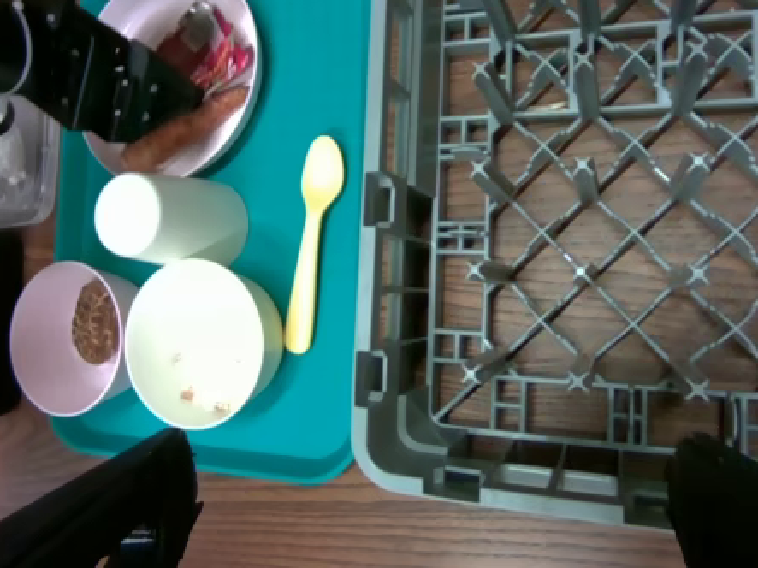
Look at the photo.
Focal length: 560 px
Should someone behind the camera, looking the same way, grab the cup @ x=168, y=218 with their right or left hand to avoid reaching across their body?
left
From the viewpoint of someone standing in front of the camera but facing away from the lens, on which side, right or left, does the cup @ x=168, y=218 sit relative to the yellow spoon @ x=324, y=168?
left
